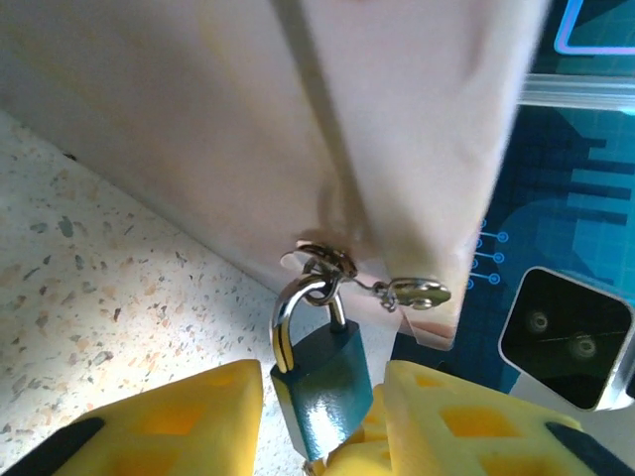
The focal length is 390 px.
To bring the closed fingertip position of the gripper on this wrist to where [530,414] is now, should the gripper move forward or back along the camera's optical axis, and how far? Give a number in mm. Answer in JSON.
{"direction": "back", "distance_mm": 28}

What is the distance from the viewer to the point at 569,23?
1.813 ft

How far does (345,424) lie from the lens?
9.7 centimetres

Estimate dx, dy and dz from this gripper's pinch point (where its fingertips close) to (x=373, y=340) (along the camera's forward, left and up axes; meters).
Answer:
(0.360, -0.065, -0.087)

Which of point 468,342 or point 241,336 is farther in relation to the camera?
point 468,342

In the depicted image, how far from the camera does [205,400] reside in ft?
0.230

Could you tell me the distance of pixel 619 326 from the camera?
0.126m

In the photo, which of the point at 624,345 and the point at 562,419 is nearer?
the point at 562,419

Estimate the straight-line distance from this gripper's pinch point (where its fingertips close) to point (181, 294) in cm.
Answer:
6.0

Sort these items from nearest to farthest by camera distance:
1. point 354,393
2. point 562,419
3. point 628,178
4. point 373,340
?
point 562,419 < point 354,393 < point 373,340 < point 628,178

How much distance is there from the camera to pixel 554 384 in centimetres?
14.0

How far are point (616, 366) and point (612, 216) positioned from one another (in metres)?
0.622

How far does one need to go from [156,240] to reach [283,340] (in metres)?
0.053

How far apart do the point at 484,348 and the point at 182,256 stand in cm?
62.1

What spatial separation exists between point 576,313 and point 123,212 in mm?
153

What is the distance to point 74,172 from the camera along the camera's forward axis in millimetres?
87

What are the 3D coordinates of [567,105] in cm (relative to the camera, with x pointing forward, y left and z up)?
(66.3, -43.3, 22.9)

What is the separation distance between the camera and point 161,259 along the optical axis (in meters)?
0.117

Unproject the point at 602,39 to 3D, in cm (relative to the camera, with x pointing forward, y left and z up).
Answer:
(56.4, -42.1, 29.3)

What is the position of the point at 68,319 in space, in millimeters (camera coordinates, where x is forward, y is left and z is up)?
(92, 60, -20)

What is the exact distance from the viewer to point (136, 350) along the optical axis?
114 millimetres

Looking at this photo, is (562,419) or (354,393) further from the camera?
(354,393)

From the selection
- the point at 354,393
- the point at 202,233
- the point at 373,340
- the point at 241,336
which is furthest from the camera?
the point at 373,340

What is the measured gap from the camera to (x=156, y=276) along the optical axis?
11.6 cm

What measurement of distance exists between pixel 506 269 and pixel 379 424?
61.1 centimetres

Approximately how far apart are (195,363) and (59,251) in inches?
2.84

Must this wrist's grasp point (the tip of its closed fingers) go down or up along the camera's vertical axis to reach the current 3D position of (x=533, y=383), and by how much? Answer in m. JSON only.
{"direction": "down", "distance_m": 0.023}
